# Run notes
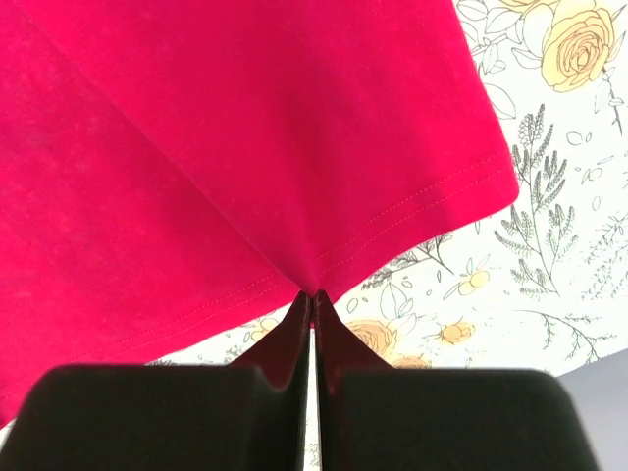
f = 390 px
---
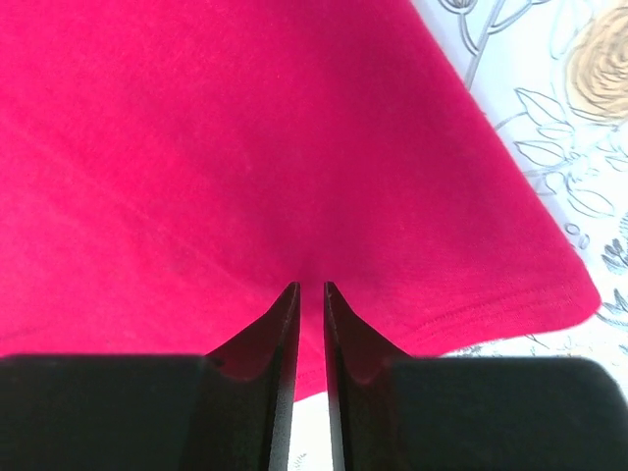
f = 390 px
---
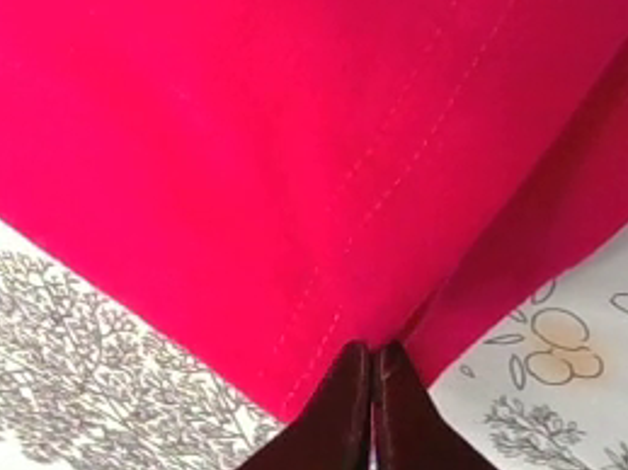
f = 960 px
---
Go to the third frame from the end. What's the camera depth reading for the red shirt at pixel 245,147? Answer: 13.3 cm
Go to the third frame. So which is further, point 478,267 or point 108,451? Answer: point 108,451
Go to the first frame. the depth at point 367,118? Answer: 13.3 cm
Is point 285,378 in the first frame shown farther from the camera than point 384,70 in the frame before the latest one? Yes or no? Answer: no
